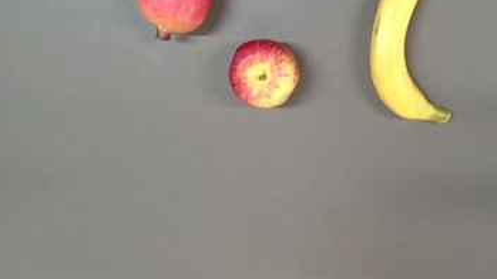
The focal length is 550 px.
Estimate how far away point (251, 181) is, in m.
0.655
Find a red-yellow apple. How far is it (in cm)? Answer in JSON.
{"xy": [264, 73], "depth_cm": 56.6}
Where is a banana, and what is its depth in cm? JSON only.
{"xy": [399, 94], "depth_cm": 58.6}
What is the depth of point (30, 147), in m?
0.665
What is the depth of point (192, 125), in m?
0.646
